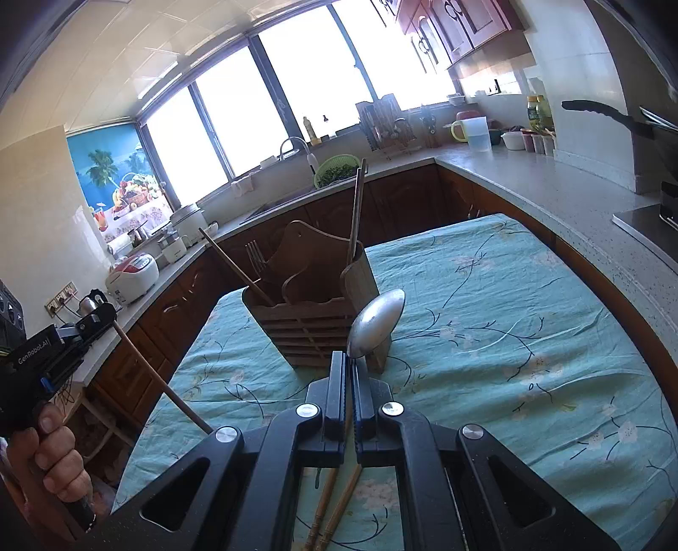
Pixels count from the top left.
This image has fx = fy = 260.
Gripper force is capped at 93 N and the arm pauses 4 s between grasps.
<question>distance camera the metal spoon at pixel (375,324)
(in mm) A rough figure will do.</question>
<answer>Around 110 mm.</answer>
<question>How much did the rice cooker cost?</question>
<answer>Can't tell from the photo.</answer>
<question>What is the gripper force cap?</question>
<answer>The gripper force is capped at 93 N.</answer>
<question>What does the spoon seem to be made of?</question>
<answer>The spoon seems to be made of shiny metal.</answer>
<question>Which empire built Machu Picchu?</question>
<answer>Machu Picchu was built by the Inca Empire.</answer>
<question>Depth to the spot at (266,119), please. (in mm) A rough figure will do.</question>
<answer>Its depth is about 1717 mm.</answer>
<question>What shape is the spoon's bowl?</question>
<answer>The spoon's bowl is oval.</answer>
